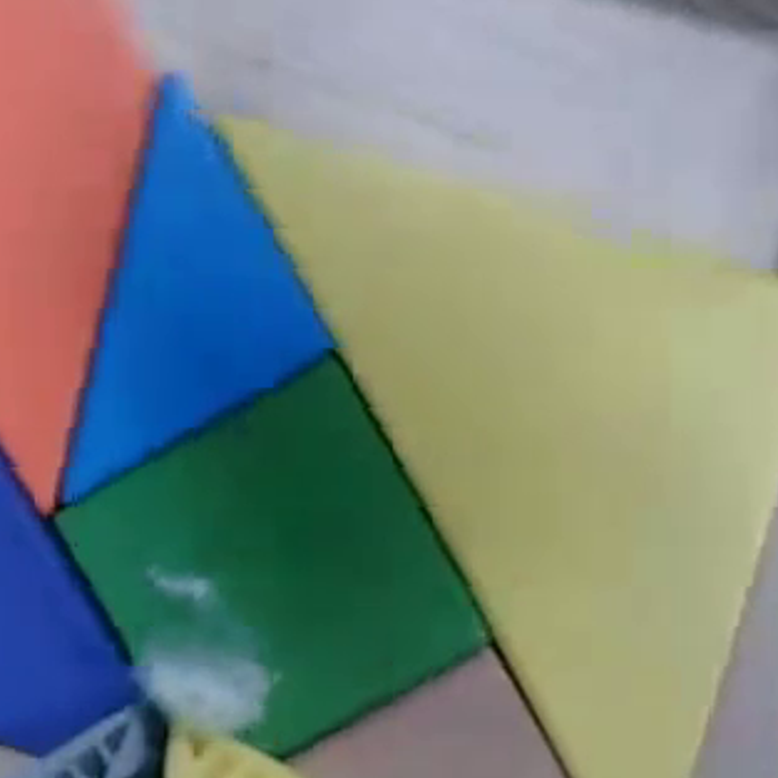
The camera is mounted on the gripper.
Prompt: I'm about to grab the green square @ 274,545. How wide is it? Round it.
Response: roughly 4 centimeters

